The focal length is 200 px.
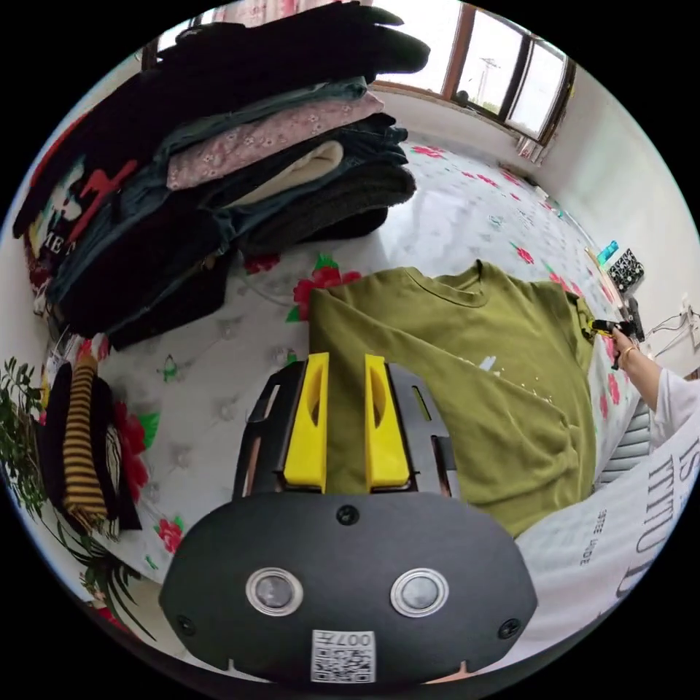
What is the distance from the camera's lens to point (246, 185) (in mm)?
206

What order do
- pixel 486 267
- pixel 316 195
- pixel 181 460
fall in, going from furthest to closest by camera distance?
pixel 486 267 → pixel 316 195 → pixel 181 460

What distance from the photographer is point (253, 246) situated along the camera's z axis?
0.32 metres

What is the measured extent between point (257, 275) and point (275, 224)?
102 mm

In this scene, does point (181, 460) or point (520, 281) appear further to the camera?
point (520, 281)

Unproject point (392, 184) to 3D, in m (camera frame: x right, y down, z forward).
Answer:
(0.071, -0.299, 0.280)

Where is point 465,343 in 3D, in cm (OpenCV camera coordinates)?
(18.5, -2.0, 30.4)

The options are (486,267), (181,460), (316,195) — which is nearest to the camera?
(181,460)

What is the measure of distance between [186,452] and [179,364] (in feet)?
0.48

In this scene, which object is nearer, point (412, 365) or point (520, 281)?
point (412, 365)

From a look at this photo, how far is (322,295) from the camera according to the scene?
0.31 meters

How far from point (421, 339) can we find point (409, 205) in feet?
1.41

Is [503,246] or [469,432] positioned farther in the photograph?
[503,246]

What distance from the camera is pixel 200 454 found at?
0.23 meters

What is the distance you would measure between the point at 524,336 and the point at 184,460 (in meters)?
0.64

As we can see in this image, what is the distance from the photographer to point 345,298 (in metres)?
0.32

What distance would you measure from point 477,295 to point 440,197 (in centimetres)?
44.4

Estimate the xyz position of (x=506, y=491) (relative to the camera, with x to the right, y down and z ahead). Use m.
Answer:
(0.242, 0.213, 0.221)

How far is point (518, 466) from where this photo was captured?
236 mm

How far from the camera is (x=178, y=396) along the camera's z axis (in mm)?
258

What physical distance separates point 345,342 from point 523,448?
0.33 m

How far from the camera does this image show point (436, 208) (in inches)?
18.84

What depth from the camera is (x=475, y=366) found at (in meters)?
0.29
